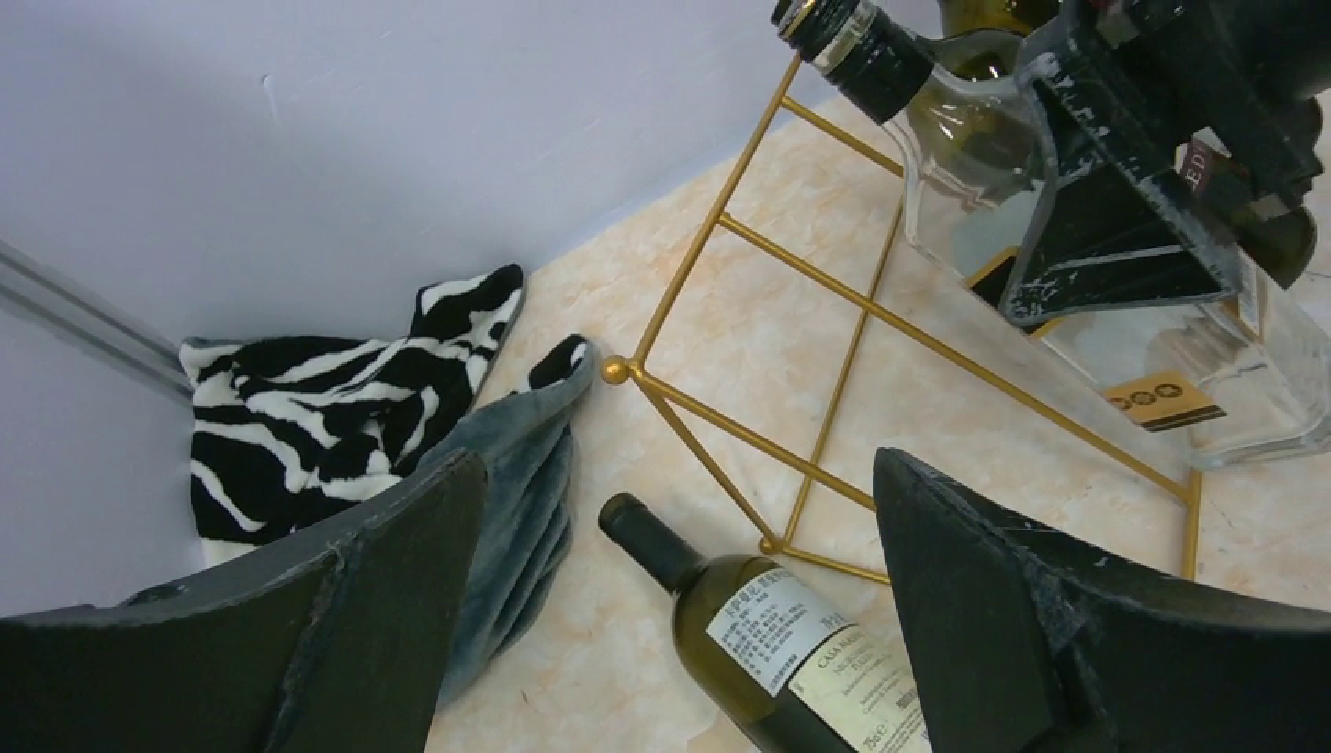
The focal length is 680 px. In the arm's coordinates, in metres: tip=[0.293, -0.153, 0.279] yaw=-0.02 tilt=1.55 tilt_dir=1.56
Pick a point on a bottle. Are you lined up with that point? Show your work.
Bottle: pixel (801, 678)
Going straight down, the gripper lands at: (857, 683)
Offset right in the picture ≈ -0.023 m
Offset up in the picture ≈ 0.005 m
Picture right, in the arm's axes = (cos(yaw), sin(yaw)) = (cos(-0.02), sin(-0.02)) = (1.000, -0.020)
Picture up, in the arm's axes = (-sin(yaw), cos(yaw)) = (0.020, 1.000)
Move = offset right · picture right + offset up · picture up = -0.023 · (1.000, -0.020) + 0.005 · (0.020, 1.000) = (-0.023, 0.005) m
New position = tip + move = (0.293, -0.153) + (-0.023, 0.005) = (0.270, -0.148) m
Distance to move = √((-0.023)² + 0.005²) = 0.024 m
Lined up (within 0.02 m)? 0.024 ≥ 0.02, so no
